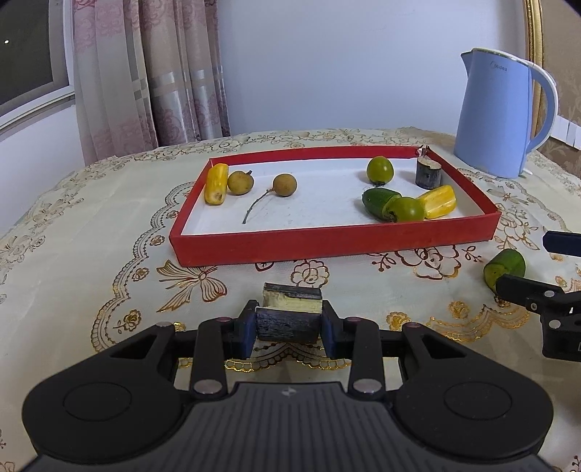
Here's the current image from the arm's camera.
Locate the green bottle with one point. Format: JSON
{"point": null}
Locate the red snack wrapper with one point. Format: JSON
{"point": null}
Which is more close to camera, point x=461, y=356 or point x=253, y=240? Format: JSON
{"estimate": "point x=461, y=356"}
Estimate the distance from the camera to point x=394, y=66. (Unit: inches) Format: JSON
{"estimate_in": 33.9}
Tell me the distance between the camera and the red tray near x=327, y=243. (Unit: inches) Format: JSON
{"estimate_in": 8.5}
